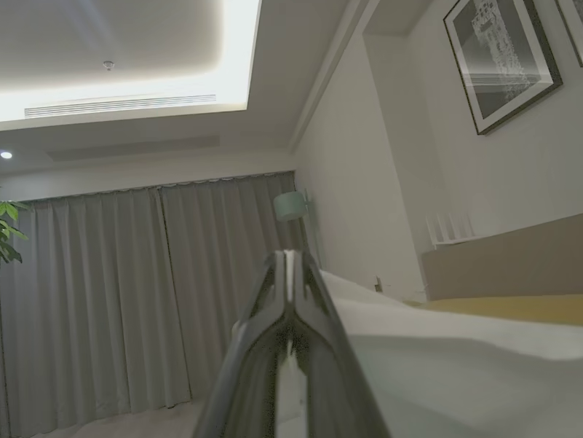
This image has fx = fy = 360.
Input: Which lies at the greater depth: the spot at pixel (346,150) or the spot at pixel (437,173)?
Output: the spot at pixel (346,150)
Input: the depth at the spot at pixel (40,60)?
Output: approximately 2.13 m
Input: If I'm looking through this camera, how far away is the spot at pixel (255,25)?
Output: approximately 2.09 m
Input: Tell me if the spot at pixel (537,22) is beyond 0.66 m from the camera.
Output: yes
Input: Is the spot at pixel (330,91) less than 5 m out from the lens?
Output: yes
